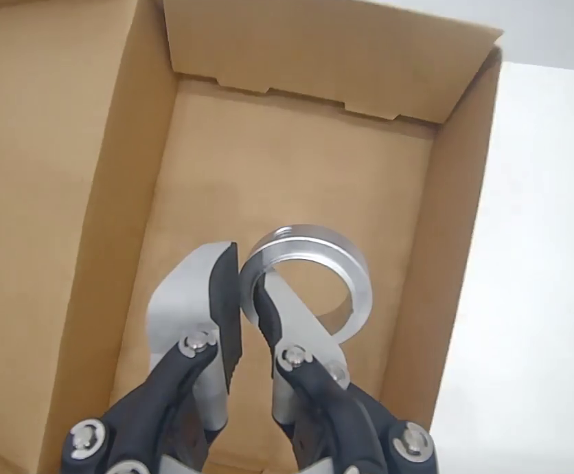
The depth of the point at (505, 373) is 25.5 cm.
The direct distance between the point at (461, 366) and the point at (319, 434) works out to 22.0 cm.
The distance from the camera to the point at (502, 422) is 25.1 cm.
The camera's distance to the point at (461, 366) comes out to 25.2 cm.
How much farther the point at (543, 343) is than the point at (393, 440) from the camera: 18.7 cm.
